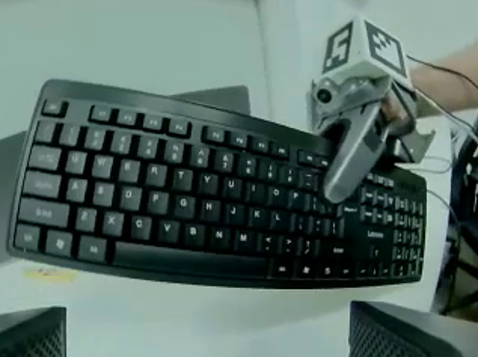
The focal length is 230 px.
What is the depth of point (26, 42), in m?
0.480
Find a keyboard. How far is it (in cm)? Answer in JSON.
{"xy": [133, 184], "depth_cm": 14.8}
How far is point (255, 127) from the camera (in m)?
0.179
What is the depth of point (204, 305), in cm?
27.7
